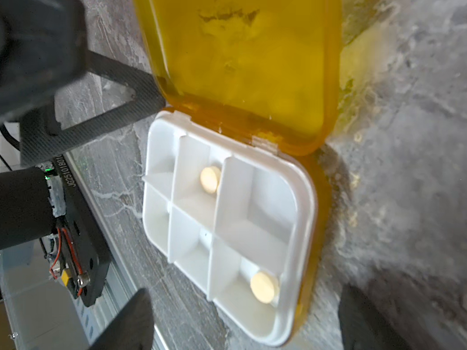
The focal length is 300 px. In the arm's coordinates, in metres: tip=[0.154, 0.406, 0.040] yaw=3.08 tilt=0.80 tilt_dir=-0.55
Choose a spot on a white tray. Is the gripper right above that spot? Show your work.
White tray: at (232, 214)
Going straight down, the gripper lands at: (278, 285)
Gap right in the image ≈ -0.023 m
Gap up in the image ≈ 0.018 m
Image right, in the arm's axes = (cos(yaw), sin(yaw)) = (cos(3.08), sin(3.08)) = (-0.998, 0.062)
Image up, in the arm's axes = (-sin(yaw), cos(yaw)) = (-0.062, -0.998)
Move = gap right × image right + gap up × image up = -0.023 × (-0.998, 0.062) + 0.018 × (-0.062, -0.998) = (0.022, -0.019) m
New position = tip + move = (0.154, 0.406) + (0.022, -0.019) = (0.176, 0.387) m
Length of the move = √(0.022² + (-0.019)²) = 0.029 m
Lined up (within 0.02 m)? 0.029 ≥ 0.02, so no
